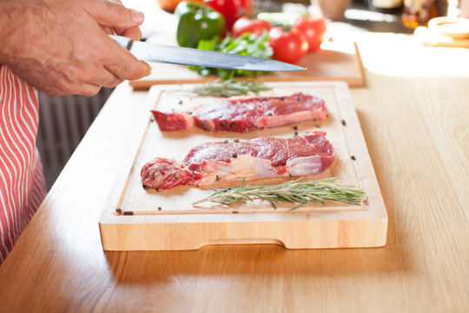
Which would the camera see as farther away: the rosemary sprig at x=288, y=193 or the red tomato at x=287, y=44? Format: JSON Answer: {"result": "red tomato"}
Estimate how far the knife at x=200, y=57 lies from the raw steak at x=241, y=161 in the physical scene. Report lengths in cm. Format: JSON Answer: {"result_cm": 14.5}
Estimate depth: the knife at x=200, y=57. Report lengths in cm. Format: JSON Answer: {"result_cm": 100.0}
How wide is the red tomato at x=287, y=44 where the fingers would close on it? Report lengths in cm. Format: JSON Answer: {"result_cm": 6.8}
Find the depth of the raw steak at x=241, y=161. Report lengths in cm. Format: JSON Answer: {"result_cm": 95.4}
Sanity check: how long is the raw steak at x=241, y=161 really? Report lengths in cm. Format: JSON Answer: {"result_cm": 22.9}
